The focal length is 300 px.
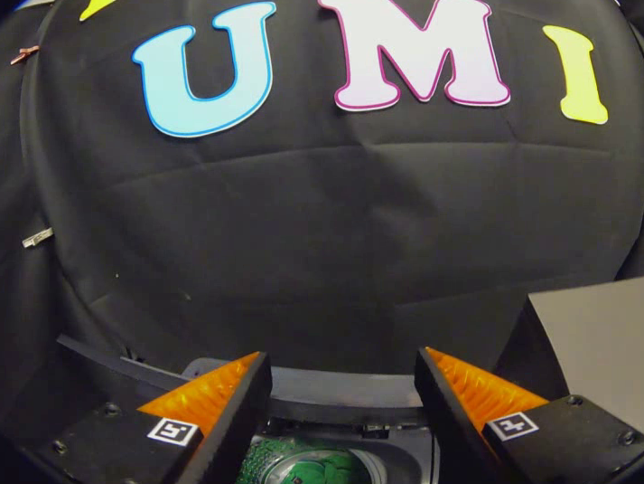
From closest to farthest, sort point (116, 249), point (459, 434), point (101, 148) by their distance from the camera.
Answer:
point (459, 434) → point (101, 148) → point (116, 249)

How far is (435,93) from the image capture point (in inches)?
17.51

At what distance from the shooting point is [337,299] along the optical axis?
64.9cm

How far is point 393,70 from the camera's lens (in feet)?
1.415

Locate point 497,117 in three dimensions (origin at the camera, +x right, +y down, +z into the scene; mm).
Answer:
(333, -279, 451)

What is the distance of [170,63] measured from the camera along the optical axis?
0.433 metres

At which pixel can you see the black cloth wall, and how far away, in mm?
(337, 229), 575 mm

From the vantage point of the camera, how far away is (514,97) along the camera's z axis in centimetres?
42.5

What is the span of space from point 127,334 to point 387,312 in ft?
2.642

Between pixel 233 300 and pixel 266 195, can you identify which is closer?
pixel 266 195

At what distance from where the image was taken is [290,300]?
659 mm

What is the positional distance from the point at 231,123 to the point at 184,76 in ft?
0.540

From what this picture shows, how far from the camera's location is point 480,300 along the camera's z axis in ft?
2.061

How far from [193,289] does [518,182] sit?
787 mm

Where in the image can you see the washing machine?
(409,471)

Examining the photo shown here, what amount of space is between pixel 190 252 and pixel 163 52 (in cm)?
51.5

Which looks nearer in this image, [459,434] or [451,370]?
[459,434]

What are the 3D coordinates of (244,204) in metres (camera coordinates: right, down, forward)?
(-0.154, -0.085, 0.566)

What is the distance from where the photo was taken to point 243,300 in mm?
670
